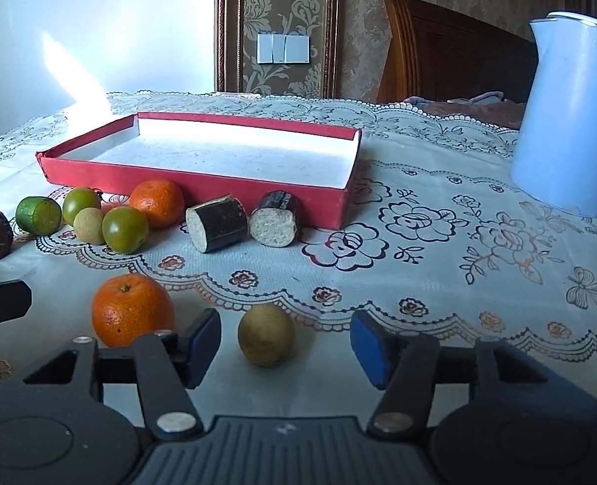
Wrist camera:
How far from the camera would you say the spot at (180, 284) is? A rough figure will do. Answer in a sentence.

It's 22 centimetres away.

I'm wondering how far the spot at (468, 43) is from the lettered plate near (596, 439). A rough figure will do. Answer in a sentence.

The camera can't see the lettered plate from here.

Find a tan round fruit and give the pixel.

(266, 334)

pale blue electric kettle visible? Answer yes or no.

yes

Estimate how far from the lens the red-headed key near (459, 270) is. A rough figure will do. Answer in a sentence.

No red-headed key in view, so I can't say.

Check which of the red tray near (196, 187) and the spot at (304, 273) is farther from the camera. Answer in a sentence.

The red tray near (196, 187), it's more distant.

